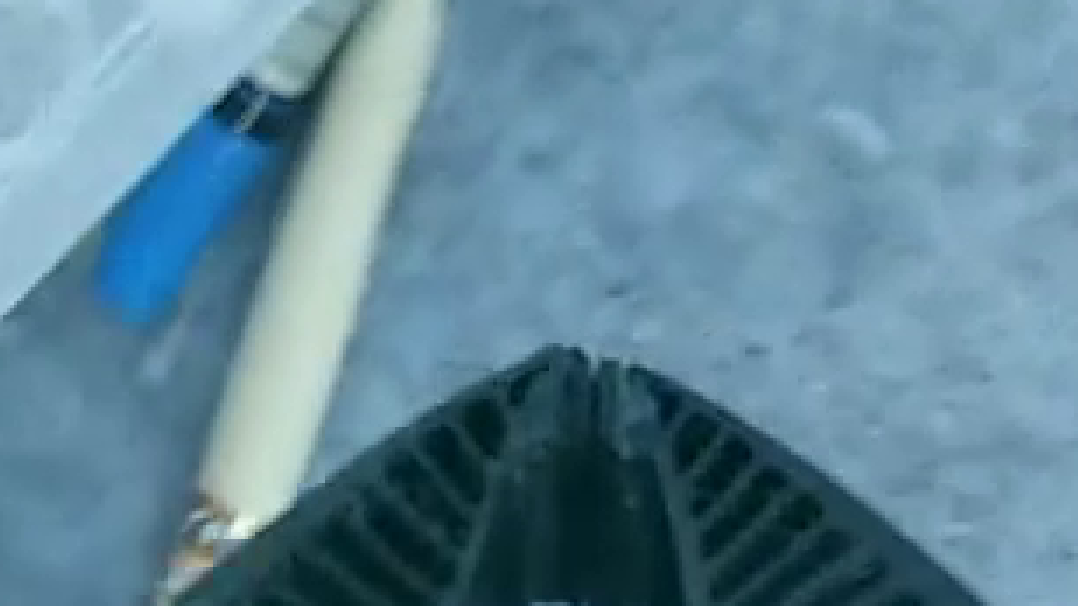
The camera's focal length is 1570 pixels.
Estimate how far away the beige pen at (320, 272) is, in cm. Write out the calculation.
Physical size ≈ 1.1 cm
Edges: (270, 256), (363, 286)
Apparent size = √((363 − 270)² + (286 − 256)²) = 98 px
Depth = focal length × physical size / apparent size = 1570 × 1.1 / 98 = 17.6 cm
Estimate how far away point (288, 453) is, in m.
0.17
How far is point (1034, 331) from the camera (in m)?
0.18
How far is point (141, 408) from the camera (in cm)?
17.9
